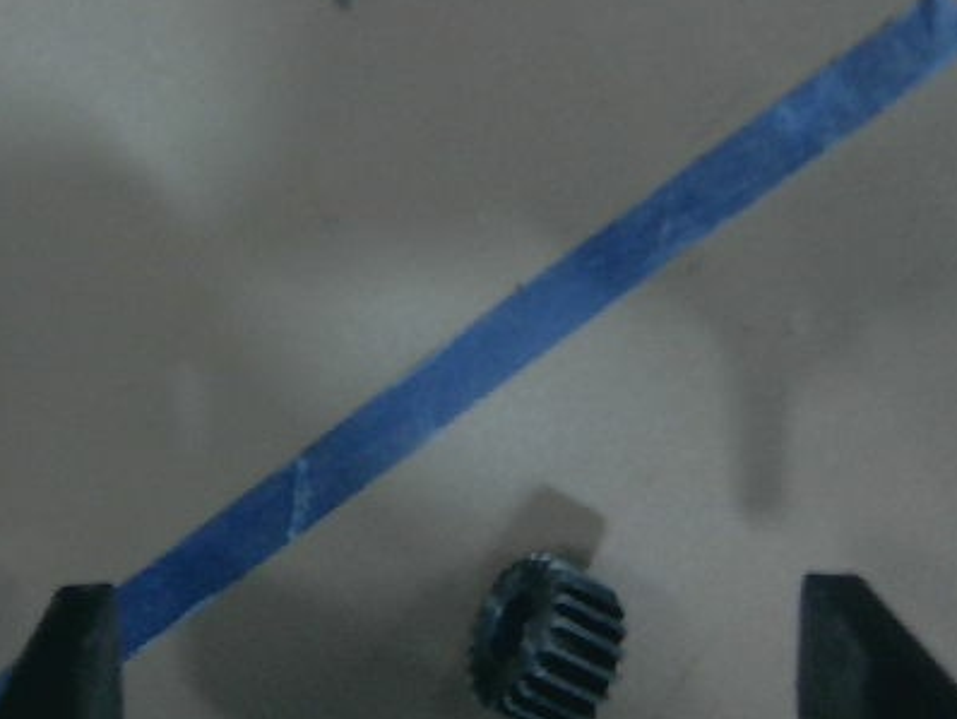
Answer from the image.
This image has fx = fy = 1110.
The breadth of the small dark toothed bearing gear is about 2.0 cm.
